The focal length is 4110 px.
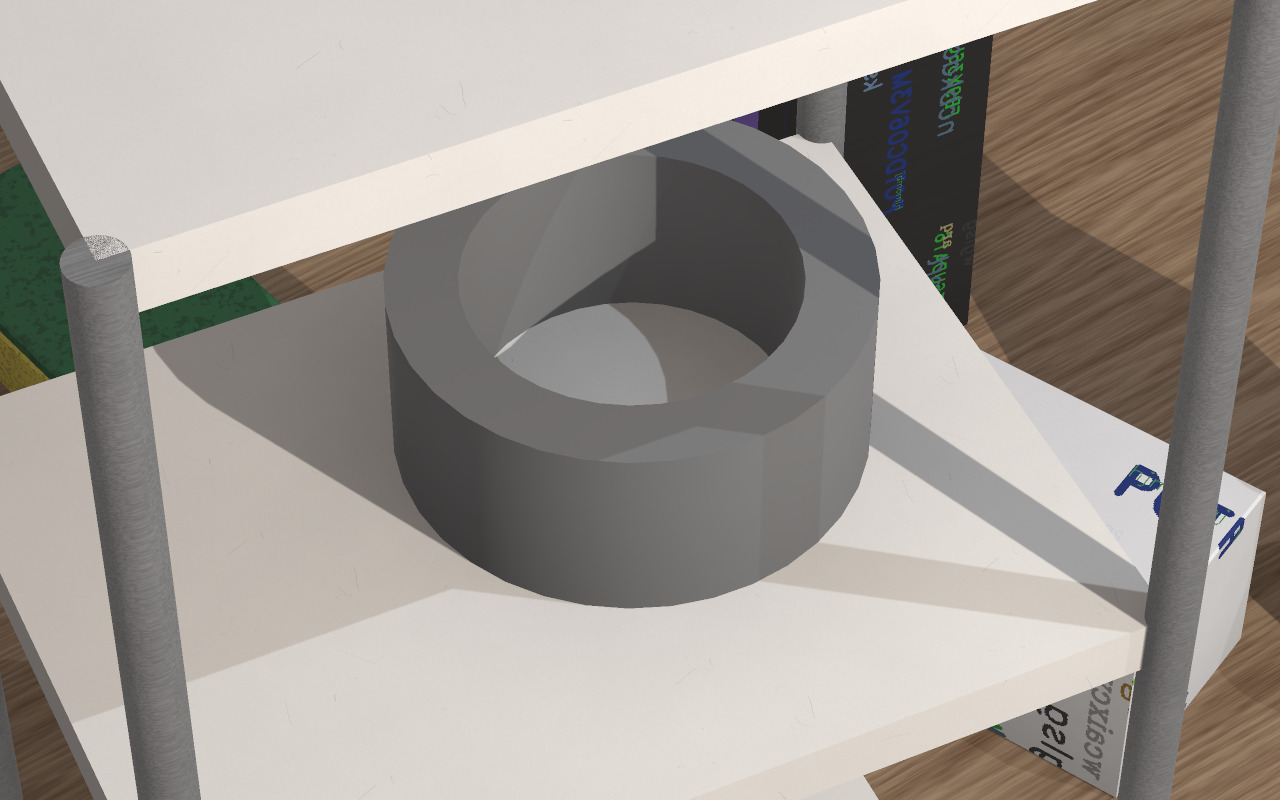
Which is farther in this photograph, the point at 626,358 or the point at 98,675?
the point at 626,358

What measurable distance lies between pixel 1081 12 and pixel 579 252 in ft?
1.49

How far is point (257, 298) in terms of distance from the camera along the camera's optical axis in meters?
1.23

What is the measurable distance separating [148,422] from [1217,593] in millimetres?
501

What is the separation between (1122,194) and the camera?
130.3 cm

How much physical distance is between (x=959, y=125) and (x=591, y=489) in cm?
35.5

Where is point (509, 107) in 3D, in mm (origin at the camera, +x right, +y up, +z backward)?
(-22, 50, -701)

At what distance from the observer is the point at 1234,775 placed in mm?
1149

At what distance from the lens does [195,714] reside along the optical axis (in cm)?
87.8

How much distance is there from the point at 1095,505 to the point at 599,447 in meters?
0.30

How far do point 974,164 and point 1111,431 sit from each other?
106 millimetres

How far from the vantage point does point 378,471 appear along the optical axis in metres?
0.92

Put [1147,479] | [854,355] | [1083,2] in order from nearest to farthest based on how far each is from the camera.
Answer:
1. [1083,2]
2. [854,355]
3. [1147,479]

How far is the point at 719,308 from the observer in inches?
37.51

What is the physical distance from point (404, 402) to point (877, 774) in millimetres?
297

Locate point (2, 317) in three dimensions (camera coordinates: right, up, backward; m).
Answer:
(-0.189, 0.024, -1.220)

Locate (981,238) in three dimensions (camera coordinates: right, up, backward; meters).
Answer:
(0.107, 0.051, -1.290)

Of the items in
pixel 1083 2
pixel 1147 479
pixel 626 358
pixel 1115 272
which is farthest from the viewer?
pixel 1115 272

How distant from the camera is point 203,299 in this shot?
122.5cm

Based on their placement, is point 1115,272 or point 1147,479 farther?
point 1115,272

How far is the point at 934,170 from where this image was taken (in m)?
1.20

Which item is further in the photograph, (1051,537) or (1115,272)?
(1115,272)

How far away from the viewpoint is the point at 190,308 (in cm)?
122.3
